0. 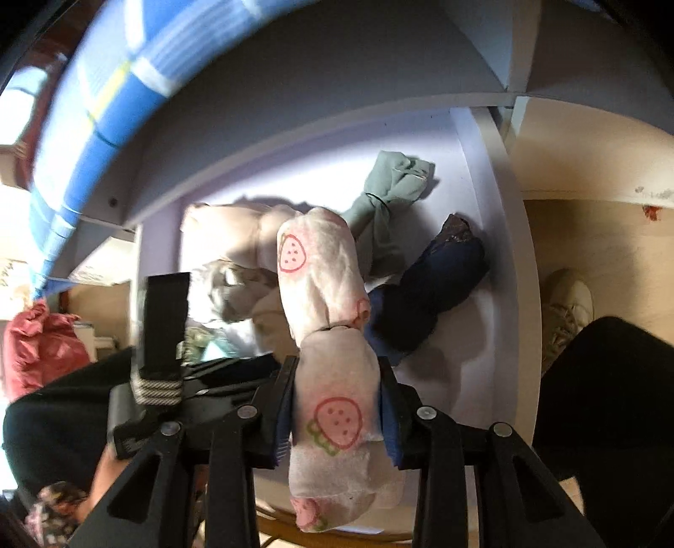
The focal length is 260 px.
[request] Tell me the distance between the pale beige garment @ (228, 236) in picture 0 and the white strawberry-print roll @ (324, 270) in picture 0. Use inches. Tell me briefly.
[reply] Close to 5.9 in.
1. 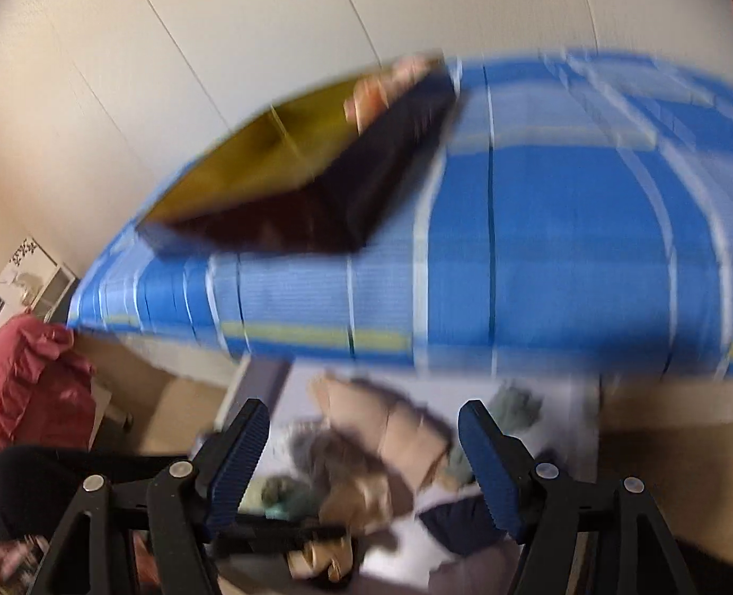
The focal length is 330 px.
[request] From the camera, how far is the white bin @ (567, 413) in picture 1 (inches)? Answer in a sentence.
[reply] The camera is 11.7 in from the white bin @ (567, 413) in picture 1.
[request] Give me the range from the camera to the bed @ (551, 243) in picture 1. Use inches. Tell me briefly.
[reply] Approximately 5.7 in.
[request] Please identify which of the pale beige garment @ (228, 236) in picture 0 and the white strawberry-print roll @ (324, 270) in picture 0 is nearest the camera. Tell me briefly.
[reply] The white strawberry-print roll.
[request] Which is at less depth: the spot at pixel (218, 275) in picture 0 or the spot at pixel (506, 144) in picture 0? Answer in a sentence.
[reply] The spot at pixel (506, 144) in picture 0 is closer to the camera.
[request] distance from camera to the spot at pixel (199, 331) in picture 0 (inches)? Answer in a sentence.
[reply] The depth is 10.7 in.
